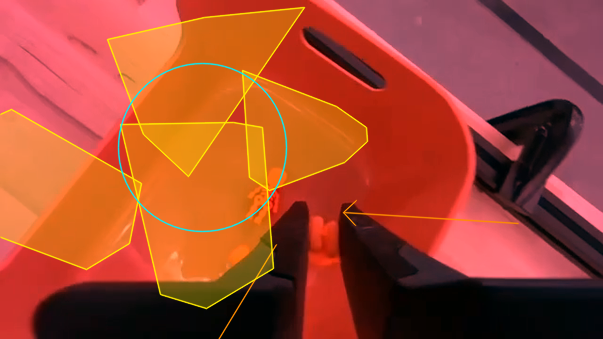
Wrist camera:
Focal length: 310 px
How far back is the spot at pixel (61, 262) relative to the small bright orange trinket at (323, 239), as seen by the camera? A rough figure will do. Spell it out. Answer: Five centimetres.
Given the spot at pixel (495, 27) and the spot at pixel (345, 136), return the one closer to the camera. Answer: The spot at pixel (345, 136).
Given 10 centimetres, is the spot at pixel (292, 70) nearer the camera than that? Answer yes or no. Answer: No.
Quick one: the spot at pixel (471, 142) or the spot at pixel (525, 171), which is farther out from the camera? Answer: The spot at pixel (525, 171).
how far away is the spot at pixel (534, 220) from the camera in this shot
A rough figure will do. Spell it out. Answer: Nineteen centimetres.
